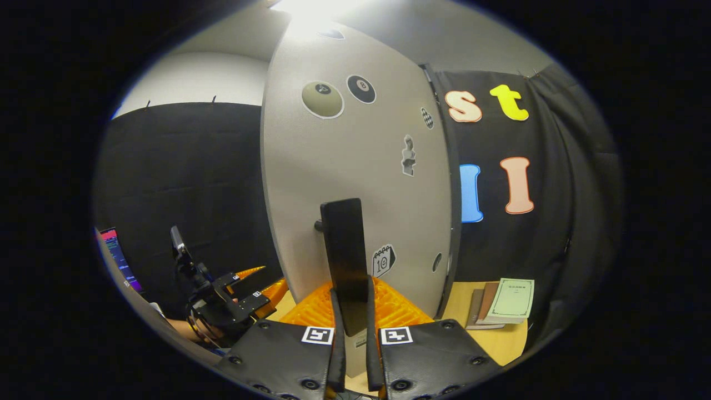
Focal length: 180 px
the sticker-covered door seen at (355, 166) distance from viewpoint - 14.6 centimeters.
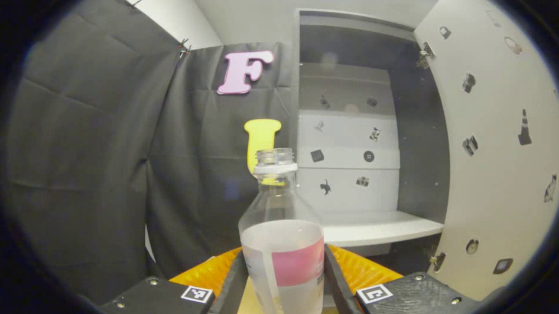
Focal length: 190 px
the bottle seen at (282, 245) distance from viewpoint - 10.0 centimeters.
